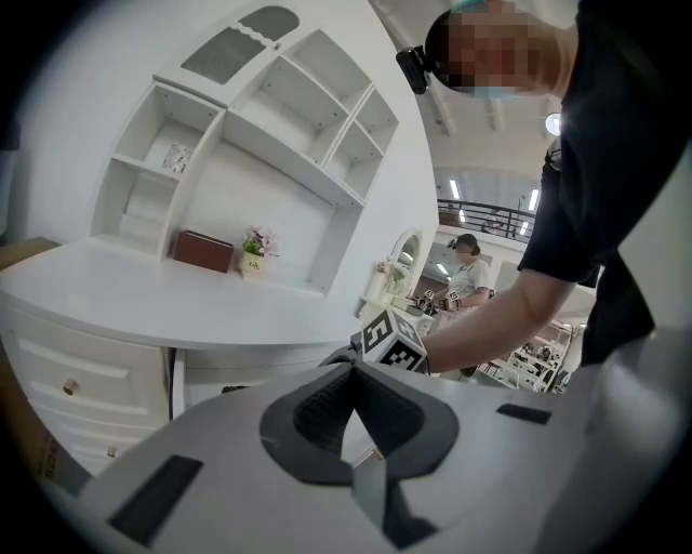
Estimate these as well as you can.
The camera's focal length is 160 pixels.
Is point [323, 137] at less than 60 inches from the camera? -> yes
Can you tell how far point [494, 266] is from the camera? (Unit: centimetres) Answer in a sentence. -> In this image, the depth of point [494, 266] is roughly 294.7 centimetres.
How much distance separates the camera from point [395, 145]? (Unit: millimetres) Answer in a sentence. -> Relative to the camera, point [395, 145] sits at a depth of 1124 millimetres.
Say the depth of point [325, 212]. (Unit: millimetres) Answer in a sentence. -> From the viewpoint of this photo, point [325, 212] is 934 millimetres away.
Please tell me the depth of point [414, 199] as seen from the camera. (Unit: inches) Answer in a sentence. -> Seen from the camera, point [414, 199] lies at a depth of 62.3 inches.
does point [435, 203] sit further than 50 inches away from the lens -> yes
